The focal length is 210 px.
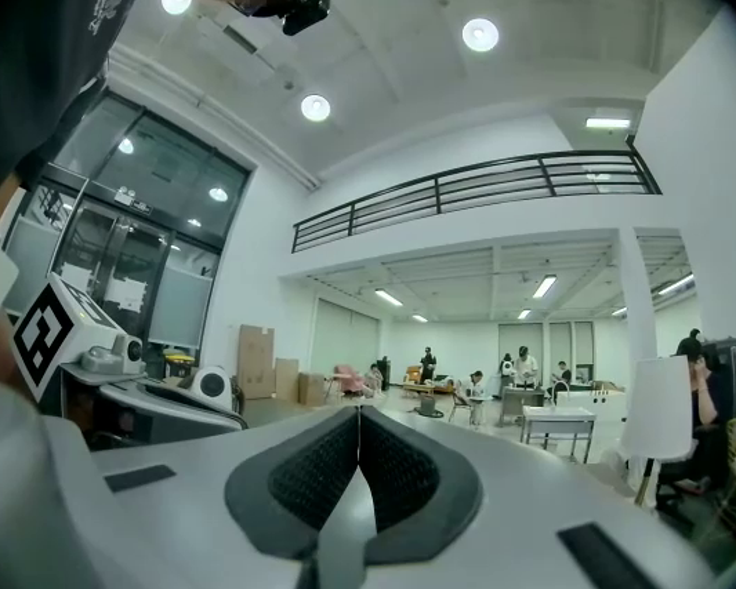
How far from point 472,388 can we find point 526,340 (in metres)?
3.598

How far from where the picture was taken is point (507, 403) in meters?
3.378

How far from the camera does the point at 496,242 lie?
227.5 centimetres

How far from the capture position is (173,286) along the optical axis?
8.728 ft

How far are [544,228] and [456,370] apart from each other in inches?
213.14

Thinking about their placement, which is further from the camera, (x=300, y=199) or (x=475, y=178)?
(x=300, y=199)

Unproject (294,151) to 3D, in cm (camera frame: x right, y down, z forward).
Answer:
(-158.9, -322.1, 401.6)

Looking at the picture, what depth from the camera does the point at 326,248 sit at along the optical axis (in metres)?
3.566

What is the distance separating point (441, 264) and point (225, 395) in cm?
340.0

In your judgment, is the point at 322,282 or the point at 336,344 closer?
the point at 322,282

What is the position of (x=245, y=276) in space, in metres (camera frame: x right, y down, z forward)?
(-2.254, -0.348, 3.494)

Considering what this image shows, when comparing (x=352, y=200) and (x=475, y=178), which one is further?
(x=352, y=200)

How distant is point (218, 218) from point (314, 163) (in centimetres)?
244.2

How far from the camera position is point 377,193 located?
11.177ft

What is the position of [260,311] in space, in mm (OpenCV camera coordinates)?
(-2052, 306, 3694)

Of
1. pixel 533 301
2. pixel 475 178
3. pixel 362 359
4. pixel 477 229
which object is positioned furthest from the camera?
pixel 362 359

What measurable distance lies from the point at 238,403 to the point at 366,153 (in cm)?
476.9

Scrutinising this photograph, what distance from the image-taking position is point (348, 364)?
5.964 metres

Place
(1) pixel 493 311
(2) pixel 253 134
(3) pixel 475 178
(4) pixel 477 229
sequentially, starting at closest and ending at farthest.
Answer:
(4) pixel 477 229 < (3) pixel 475 178 < (2) pixel 253 134 < (1) pixel 493 311

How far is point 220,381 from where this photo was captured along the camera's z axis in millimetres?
1279

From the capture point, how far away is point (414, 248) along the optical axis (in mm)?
2683

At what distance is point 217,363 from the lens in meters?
2.905

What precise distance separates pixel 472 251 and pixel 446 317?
13.083 ft
